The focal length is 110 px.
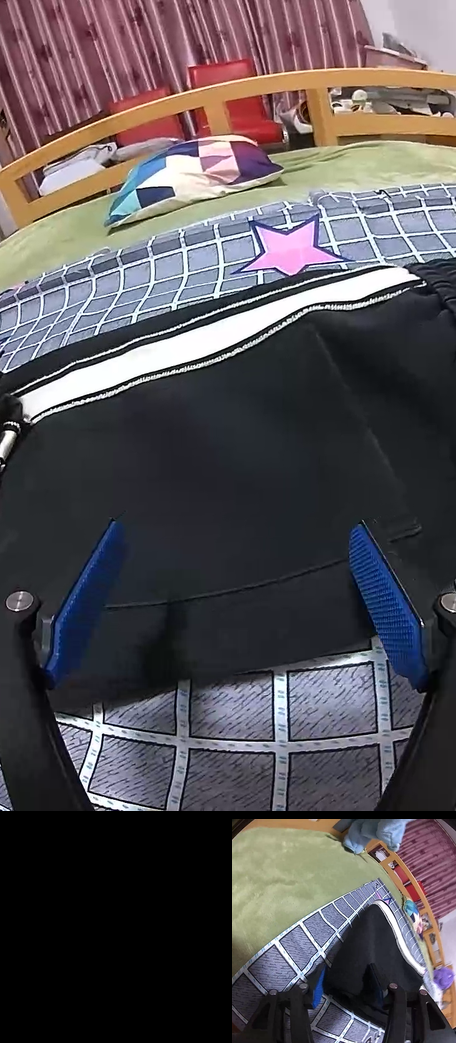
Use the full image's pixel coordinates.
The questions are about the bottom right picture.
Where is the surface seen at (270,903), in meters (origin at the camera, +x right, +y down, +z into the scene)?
(-0.078, -0.031, 0.091)

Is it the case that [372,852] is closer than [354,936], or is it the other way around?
[354,936]

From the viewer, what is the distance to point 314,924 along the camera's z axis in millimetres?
122

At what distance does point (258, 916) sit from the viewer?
0.253 ft

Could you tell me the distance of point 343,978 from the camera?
102 mm

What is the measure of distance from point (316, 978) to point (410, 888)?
7.712 feet

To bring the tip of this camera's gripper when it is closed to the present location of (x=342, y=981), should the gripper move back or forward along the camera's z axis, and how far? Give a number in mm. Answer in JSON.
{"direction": "back", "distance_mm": 28}

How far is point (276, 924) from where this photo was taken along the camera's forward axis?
8.8 cm

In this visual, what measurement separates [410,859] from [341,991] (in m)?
2.550

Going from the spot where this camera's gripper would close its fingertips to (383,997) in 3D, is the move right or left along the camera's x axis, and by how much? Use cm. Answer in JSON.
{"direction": "right", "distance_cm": 2.3}

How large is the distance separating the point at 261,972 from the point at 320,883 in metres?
0.158

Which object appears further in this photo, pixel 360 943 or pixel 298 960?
pixel 360 943

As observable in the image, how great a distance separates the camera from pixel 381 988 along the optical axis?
6.9 centimetres

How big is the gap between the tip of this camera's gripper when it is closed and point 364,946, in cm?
3.3

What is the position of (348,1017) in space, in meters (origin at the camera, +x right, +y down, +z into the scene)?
(0.004, 0.097, 0.091)

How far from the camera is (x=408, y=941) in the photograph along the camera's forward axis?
44.2cm

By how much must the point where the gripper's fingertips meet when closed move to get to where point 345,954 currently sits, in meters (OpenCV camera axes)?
(-0.003, -0.017, -0.009)

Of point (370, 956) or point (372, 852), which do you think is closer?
point (370, 956)

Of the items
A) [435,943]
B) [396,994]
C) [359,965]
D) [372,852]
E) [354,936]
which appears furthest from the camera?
[435,943]

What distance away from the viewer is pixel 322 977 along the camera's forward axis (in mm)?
90

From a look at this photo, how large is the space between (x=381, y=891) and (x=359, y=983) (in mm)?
416

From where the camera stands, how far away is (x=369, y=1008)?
0.322 feet

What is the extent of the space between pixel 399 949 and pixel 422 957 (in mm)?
413

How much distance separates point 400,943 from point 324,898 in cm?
22.0

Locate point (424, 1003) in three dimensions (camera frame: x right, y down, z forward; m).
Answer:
(0.057, 0.050, 0.046)

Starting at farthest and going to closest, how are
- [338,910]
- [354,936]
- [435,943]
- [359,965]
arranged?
[435,943] > [338,910] > [354,936] > [359,965]

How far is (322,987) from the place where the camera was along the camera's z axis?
0.088 m
